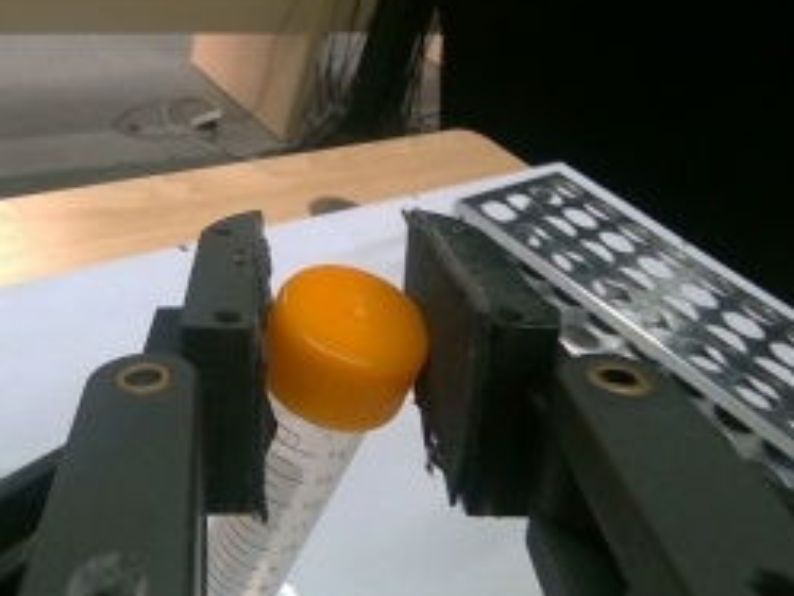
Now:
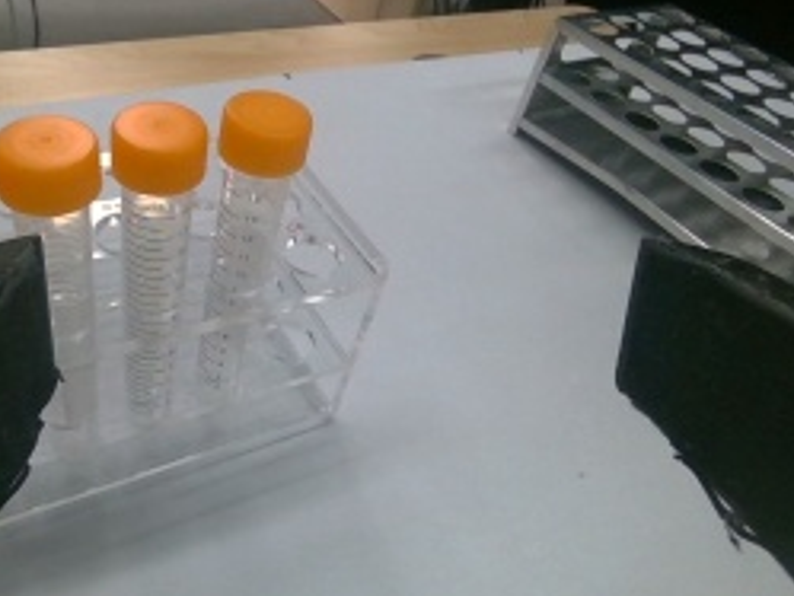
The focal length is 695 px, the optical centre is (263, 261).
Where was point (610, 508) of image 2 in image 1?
out of view
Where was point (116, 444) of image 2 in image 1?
out of view
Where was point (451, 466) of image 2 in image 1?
out of view
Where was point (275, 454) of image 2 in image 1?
out of view
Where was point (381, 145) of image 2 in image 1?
hidden
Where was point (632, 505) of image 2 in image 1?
out of view
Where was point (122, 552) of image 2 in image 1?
out of view
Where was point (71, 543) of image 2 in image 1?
out of view
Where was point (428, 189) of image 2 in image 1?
hidden
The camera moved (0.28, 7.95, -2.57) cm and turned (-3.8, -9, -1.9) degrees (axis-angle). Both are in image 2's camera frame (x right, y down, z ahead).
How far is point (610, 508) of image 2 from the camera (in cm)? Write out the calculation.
Match in image 1: out of view, so can't triangulate
Depth ≈ 23.4 cm
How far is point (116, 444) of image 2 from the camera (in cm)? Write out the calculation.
Match in image 1: out of view, so can't triangulate
Depth ≈ 20.9 cm
